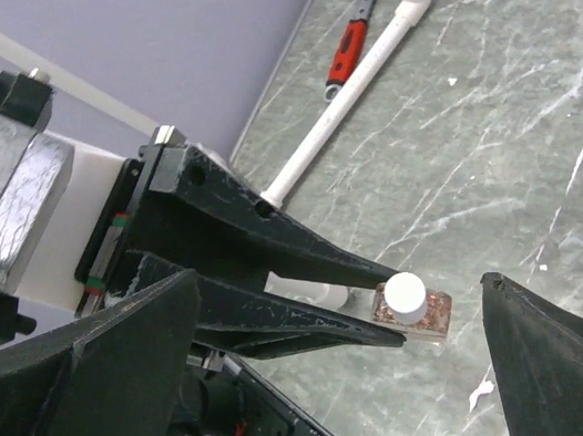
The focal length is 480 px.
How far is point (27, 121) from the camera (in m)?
0.13
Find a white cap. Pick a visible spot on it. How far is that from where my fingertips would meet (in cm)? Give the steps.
Where the fingertips would meet: at (335, 279), depth: about 14.9 cm
White cap: at (406, 292), depth: about 18.0 cm
Ahead = object depth - fingertip depth = 18.0 - 14.9 = 3.1 cm
Right of the fingertips: about 2.5 cm
Down from the fingertips: about 0.9 cm
Total distance = sqrt(ahead^2 + right^2 + down^2) = sqrt(3.1^2 + 2.5^2 + 0.9^2) = 4.1 cm
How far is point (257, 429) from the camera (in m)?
0.57
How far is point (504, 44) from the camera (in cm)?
56.5
